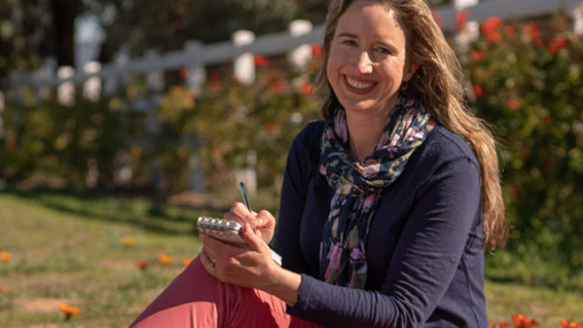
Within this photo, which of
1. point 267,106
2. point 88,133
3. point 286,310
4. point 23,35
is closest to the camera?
point 286,310

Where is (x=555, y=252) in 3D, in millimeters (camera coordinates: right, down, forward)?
(1644, 554, 6830)

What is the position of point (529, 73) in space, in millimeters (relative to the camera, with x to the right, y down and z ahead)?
(1503, -571, 7001)

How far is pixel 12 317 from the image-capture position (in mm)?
5412

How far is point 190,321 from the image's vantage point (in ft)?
9.05

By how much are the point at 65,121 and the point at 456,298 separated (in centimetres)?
1168

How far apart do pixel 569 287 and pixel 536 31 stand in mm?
1966

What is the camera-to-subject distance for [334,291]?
8.96ft

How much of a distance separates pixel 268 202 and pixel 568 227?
9.62 feet

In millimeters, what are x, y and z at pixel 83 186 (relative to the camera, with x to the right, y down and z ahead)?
(-2714, 292, 13961)

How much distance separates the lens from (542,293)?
233 inches

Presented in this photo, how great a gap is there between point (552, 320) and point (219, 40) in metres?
11.3

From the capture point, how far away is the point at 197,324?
9.07 ft

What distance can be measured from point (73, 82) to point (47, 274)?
9.83m

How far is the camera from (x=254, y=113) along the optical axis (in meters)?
9.39

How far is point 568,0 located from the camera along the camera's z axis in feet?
25.7

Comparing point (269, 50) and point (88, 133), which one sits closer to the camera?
point (269, 50)

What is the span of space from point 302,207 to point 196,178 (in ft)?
29.2

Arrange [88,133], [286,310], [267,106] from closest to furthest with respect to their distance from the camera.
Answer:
[286,310], [267,106], [88,133]

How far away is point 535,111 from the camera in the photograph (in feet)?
22.8

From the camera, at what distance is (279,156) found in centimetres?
890

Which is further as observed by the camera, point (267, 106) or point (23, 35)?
point (23, 35)
